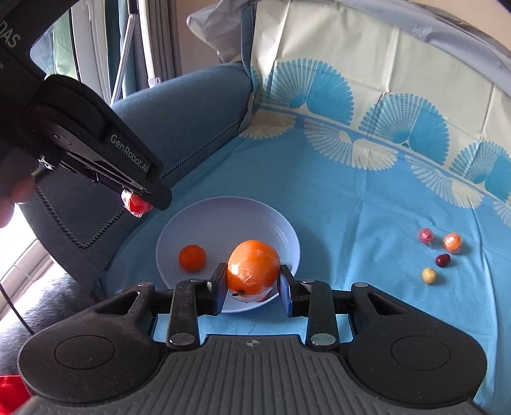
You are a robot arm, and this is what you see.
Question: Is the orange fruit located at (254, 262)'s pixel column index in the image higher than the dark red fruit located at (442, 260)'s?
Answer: no

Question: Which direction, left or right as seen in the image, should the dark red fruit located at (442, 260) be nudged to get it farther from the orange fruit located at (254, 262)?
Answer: right

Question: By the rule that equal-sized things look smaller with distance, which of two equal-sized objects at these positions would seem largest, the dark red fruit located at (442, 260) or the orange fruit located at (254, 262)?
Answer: the orange fruit

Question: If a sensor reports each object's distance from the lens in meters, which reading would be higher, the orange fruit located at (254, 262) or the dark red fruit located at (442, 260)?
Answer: the dark red fruit

